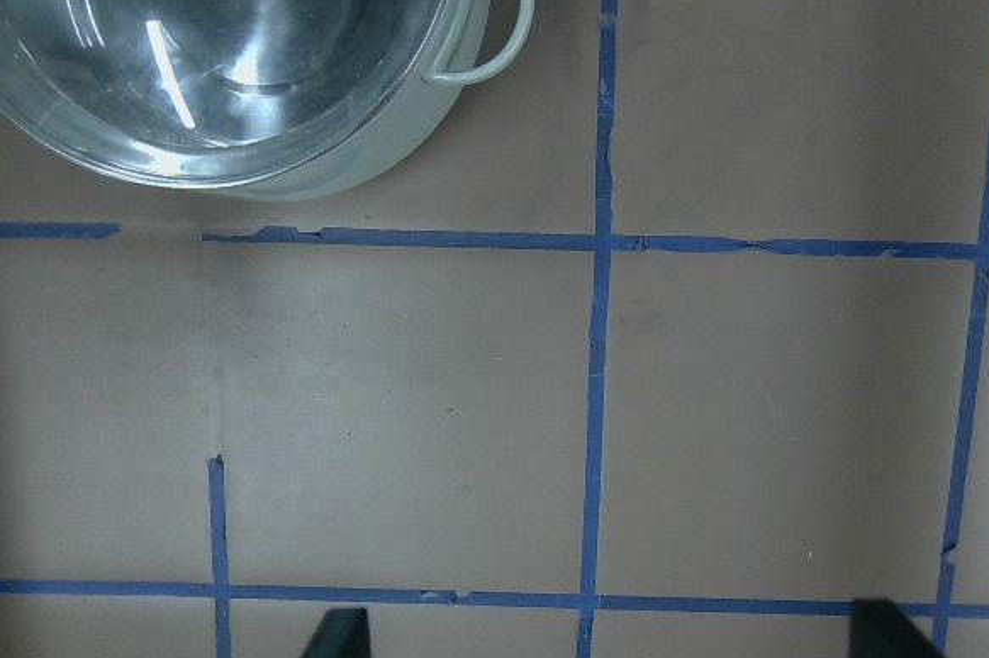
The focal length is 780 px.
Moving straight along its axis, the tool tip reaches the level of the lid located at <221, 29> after 278 mm.
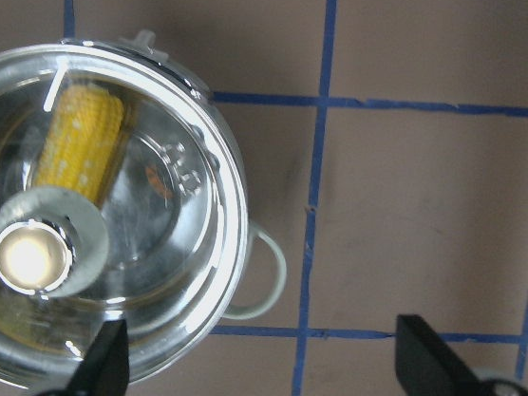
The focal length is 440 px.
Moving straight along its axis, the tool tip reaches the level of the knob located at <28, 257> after 74 mm.
